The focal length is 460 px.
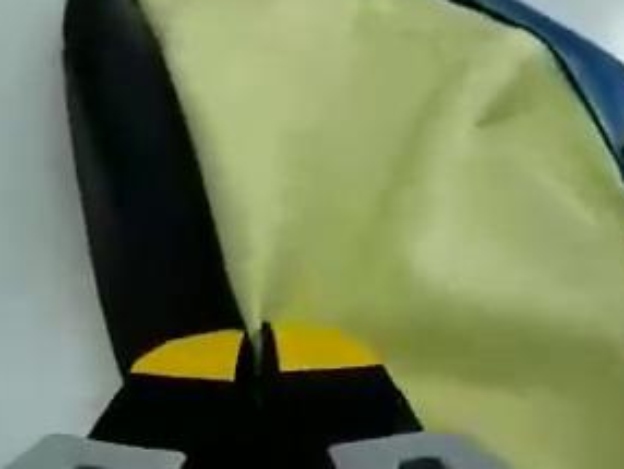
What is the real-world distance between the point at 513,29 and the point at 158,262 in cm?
24.3

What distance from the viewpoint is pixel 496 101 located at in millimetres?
214

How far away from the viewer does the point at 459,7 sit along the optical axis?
0.263m

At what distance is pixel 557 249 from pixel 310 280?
10.5cm

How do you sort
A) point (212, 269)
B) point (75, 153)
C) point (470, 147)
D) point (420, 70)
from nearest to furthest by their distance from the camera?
1. point (212, 269)
2. point (75, 153)
3. point (470, 147)
4. point (420, 70)

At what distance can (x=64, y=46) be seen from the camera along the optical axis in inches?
6.96

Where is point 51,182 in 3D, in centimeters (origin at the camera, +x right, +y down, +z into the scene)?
(-9.6, -1.6, 15.2)

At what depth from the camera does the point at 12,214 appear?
141mm

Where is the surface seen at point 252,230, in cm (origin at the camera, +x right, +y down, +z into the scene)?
(-1.8, -0.1, 14.3)

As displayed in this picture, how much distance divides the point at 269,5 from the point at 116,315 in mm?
180

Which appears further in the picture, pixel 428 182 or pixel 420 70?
pixel 420 70

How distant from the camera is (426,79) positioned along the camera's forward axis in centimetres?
21.3

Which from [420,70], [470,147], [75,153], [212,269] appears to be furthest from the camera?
[420,70]

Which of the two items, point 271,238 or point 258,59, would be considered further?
point 258,59

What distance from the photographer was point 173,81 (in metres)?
0.166

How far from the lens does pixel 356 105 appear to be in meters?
0.193

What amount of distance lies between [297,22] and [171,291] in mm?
159

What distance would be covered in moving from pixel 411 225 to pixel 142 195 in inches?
3.58

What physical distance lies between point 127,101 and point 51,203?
4.8cm

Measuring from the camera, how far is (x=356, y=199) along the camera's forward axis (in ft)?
0.538

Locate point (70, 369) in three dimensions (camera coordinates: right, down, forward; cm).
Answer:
(-6.9, 4.4, 12.1)

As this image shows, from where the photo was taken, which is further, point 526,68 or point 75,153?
point 526,68

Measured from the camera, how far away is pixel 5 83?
0.560 feet
